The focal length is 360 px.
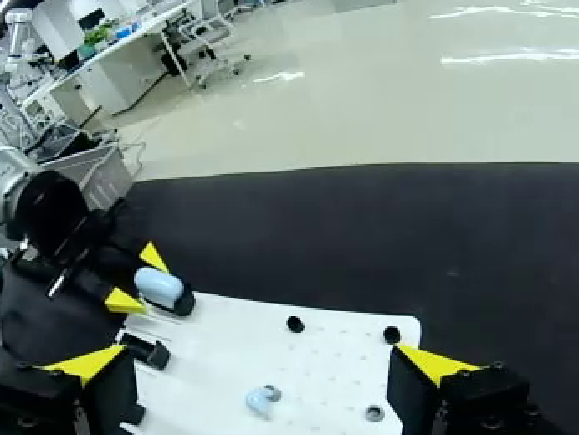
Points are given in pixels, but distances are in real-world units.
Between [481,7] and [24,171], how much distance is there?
357.8 centimetres

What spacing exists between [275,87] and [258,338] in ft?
8.13

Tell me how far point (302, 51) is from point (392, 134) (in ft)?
5.50

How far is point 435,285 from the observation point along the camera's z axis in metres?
0.27

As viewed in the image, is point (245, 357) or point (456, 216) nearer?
point (245, 357)

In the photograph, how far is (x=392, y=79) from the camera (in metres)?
2.05

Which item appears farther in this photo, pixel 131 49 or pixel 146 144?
pixel 131 49

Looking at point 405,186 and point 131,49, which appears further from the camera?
point 131,49

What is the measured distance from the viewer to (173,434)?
0.813 feet

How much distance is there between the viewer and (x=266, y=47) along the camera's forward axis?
3.30 m

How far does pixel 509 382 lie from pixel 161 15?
4081mm

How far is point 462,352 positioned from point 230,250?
0.26m

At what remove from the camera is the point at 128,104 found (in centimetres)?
355.3

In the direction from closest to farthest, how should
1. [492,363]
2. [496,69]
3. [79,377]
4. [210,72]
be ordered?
[79,377]
[492,363]
[496,69]
[210,72]

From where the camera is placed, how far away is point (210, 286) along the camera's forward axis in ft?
1.16

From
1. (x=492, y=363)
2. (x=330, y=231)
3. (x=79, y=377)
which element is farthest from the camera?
(x=330, y=231)

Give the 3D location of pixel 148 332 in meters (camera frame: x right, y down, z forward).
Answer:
(-0.145, 0.118, 0.332)

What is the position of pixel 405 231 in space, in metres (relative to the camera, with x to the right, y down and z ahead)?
(0.109, 0.013, 0.319)

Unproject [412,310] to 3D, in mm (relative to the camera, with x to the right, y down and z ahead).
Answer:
(99, 73, 265)

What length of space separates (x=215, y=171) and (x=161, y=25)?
2.03 metres

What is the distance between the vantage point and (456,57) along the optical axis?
2.00 meters

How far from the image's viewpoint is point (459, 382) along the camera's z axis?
2.89 inches

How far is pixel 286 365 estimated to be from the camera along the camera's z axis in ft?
0.87
